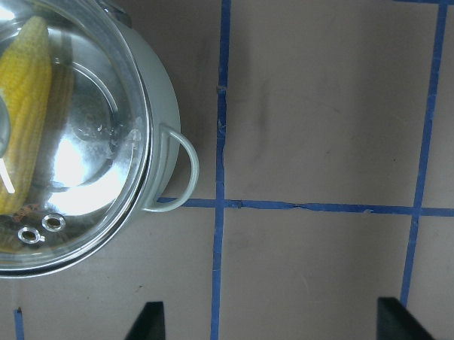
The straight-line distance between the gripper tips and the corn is 0.27 m.
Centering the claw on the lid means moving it 0.17 m left and 0.05 m up.
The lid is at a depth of 0.35 m.
